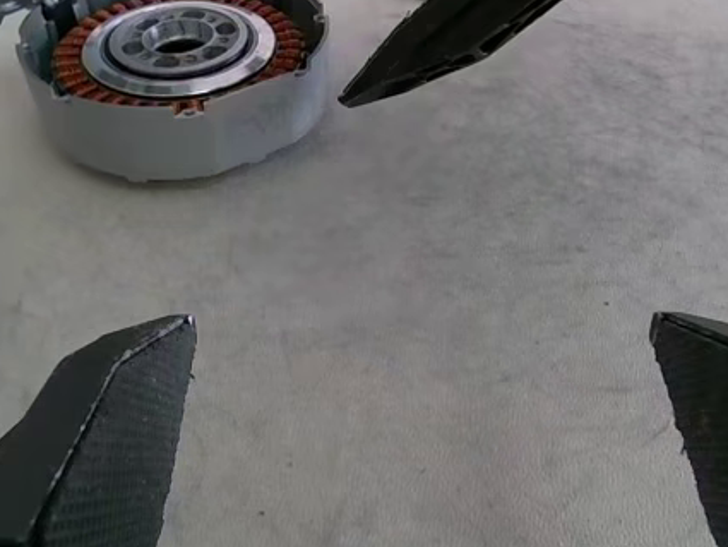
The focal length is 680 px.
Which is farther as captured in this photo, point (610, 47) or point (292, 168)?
point (610, 47)

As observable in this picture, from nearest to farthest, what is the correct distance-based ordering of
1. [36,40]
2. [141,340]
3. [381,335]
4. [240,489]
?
[141,340] → [240,489] → [381,335] → [36,40]

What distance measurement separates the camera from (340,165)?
178mm

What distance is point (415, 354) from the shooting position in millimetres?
137

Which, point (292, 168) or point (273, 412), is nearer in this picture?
point (273, 412)

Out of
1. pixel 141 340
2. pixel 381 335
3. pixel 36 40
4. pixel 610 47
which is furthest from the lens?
pixel 610 47

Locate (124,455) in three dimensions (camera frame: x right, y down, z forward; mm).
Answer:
(-26, 20, 71)

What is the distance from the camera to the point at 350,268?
153 mm

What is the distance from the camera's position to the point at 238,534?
0.347 ft

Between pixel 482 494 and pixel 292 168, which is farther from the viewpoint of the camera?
pixel 292 168

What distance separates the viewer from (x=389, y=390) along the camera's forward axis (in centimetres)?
13.0

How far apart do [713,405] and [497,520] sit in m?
0.043

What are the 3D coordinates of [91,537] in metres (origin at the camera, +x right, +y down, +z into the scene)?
(-0.026, 0.025, 0.063)

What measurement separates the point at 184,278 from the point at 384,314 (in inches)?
1.75

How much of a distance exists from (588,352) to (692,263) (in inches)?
1.69

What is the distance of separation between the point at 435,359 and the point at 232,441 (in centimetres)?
4.4

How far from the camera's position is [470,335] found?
0.464 feet

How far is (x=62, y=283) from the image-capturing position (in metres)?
0.144

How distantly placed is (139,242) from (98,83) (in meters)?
0.043

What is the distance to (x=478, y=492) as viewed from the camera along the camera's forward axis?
0.379 feet

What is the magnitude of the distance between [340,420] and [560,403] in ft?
0.141

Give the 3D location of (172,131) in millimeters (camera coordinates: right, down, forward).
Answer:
(-45, -33, 157)

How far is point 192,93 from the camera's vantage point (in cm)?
16.3
